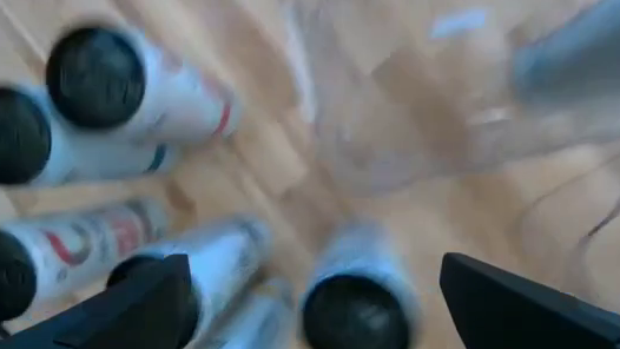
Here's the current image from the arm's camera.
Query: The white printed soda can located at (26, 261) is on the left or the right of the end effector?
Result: The answer is left.
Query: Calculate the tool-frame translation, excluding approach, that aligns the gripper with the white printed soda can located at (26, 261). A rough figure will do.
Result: Go 15 centimeters left and 5 centimeters down.
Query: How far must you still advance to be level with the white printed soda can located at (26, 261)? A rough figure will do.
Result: Still 9 centimeters.
